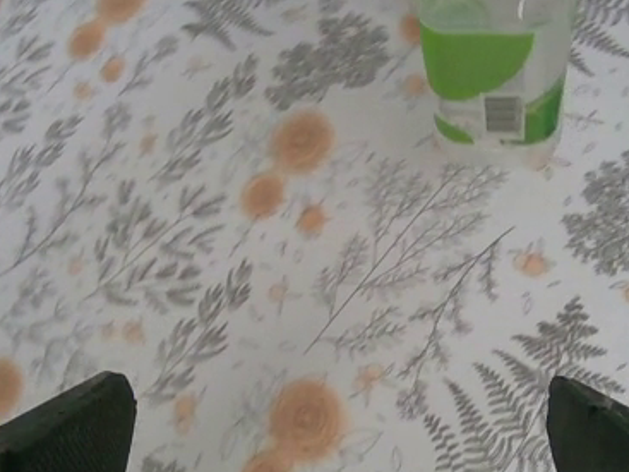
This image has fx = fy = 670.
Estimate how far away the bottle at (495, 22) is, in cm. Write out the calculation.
True size ≈ 5.4 cm
Opposite edges: (417, 15), (569, 29)
Size in the image = √((569 − 417)² + (29 − 15)²) = 153 px
Depth = focal length × true size / size in the image = 670 × 5.4 / 153 = 23.6 cm
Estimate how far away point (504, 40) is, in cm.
23.5
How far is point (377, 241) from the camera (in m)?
0.397
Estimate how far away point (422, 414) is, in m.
0.368
